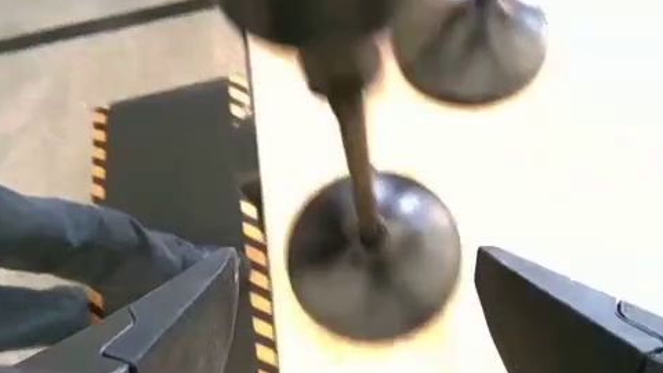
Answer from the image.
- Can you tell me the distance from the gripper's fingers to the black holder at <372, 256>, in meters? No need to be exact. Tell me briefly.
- Looks like 0.05 m.
